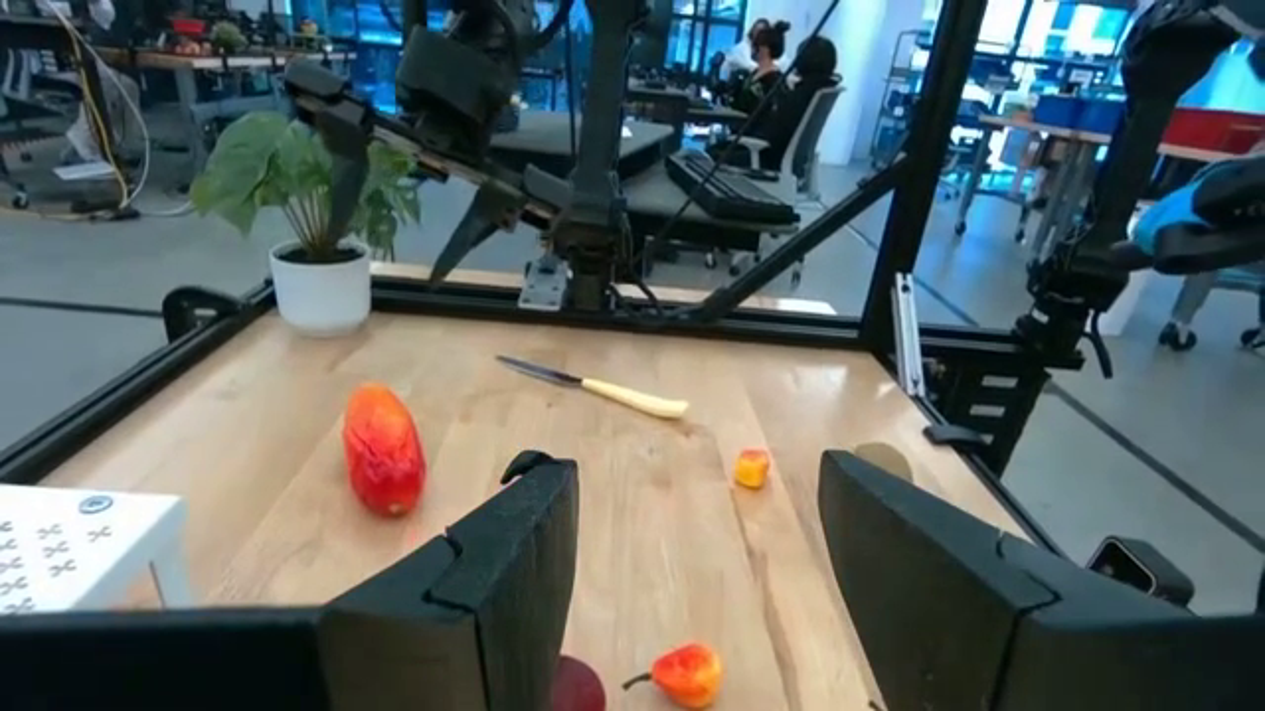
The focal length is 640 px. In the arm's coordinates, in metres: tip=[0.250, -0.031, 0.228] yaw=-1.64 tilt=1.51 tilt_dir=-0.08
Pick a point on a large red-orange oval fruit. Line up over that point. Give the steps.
Large red-orange oval fruit: at (380, 431)
Where the gripper would land: below the image
Offset right in the image ~ -0.170 m
Offset up in the image ~ 0.291 m
Image right, in the arm's axes = (cos(yaw), sin(yaw)) = (cos(-1.64), sin(-1.64)) = (-0.069, -0.998)
Image up, in the arm's axes = (-sin(yaw), cos(yaw)) = (0.998, -0.069)
Move = offset right * image right + offset up * image up = -0.170 * (-0.069, -0.998) + 0.291 * (0.998, -0.069) = (0.302, 0.150) m
New position = tip + move = (0.250, -0.031) + (0.302, 0.150) = (0.552, 0.119) m
Length of the move = sqrt(0.302**2 + 0.150**2) = 0.337 m
Lined up before the move (within 0.02 m)? 0.337 >= 0.02, so no
